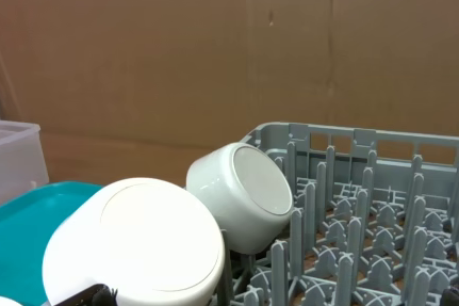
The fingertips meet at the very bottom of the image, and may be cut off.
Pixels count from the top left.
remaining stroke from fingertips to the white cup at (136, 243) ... 4.1 in
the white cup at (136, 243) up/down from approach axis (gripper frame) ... down: 2.2 in
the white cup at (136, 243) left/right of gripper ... left
